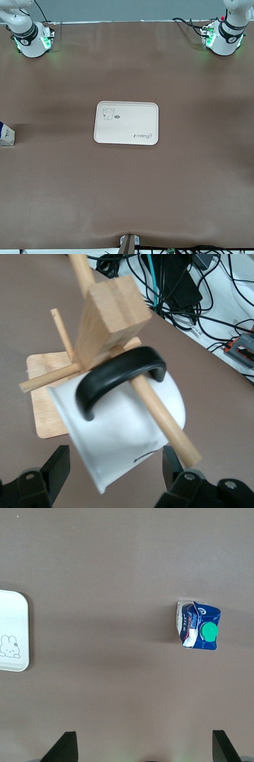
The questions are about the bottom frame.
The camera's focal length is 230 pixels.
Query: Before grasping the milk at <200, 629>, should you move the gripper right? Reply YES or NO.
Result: YES
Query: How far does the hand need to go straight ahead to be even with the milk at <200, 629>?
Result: around 0.255 meters
